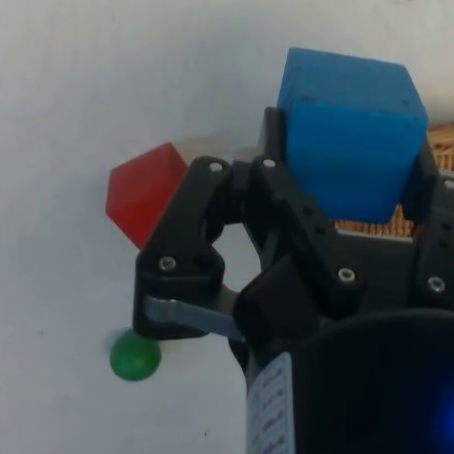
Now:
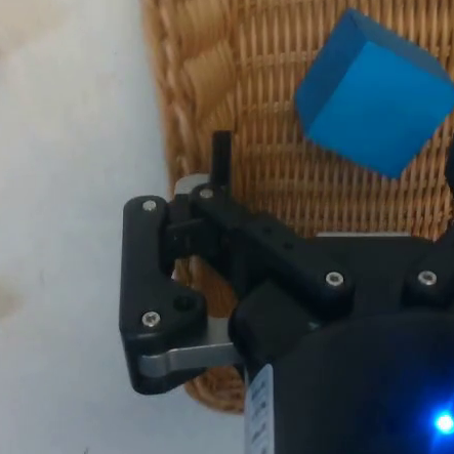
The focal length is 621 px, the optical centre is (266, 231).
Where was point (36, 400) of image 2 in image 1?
[180, 398]
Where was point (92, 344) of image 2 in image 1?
[226, 364]
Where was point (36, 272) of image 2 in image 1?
hidden
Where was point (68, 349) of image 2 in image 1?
[209, 367]
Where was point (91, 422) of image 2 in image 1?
[215, 411]
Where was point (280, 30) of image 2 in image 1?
hidden
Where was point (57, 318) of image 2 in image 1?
[206, 348]
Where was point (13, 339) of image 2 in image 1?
[173, 361]
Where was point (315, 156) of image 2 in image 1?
hidden
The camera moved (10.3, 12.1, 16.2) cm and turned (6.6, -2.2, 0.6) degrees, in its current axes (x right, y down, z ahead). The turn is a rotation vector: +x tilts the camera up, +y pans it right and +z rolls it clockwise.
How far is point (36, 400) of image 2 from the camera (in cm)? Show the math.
Same point in image 1: (180, 398)
Lens distortion: small
Corrected for the turn = (180, 398) rotated by (-6.6, 2.2, -0.6) degrees = (204, 477)
Parallax in x = 204 − 36 = 168 px
Pixels from centre = 204 − 266 = -62 px
Depth = (focal length × move right − pixels from centre × move ahead) / parallax = (621 × 10.3 − (-62) × 16.2) / 168 = (6396.3 − (-1004.4)) / 168 = 7400.7 / 168 = 44.1 cm
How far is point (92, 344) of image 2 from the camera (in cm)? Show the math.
Same point in image 1: (226, 364)
Lens distortion: small
Corrected for the turn = (226, 364) rotated by (-6.6, 2.2, -0.6) degrees = (251, 441)
Parallax in x = 251 − 92 = 159 px
Pixels from centre = 251 − 266 = -15 px
Depth = (focal length × move right − pixels from centre × move ahead) / parallax = (621 × 10.3 − (-15) × 16.2) / 159 = (6396.3 − (-243)) / 159 = 6639.3 / 159 = 41.8 cm
